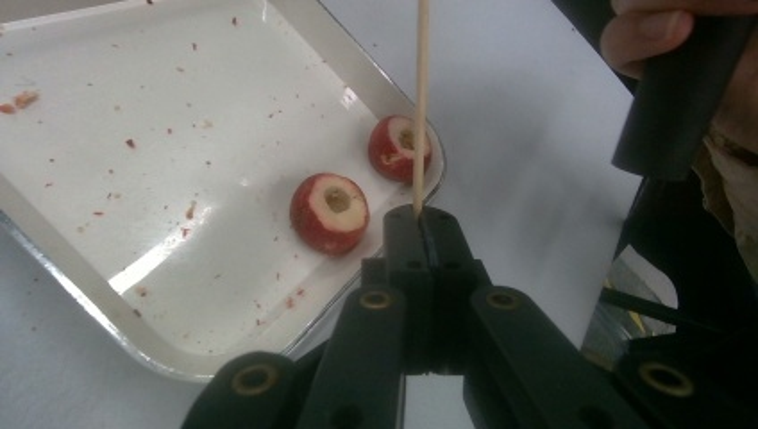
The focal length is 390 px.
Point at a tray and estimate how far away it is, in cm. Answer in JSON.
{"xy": [213, 99], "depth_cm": 15.4}
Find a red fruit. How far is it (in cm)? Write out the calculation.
Position in the image: (328, 206)
Edge pixels: (302, 184), (359, 240)
Apparent size = √((359 - 302)² + (240 - 184)²) = 80 px
Physical size ≈ 2.9 cm
Distance = focal length × physical size / apparent size = 390 × 2.9 / 80 = 14.1 cm
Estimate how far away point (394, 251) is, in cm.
8.7
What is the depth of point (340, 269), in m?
0.151
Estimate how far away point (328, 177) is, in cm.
14.5
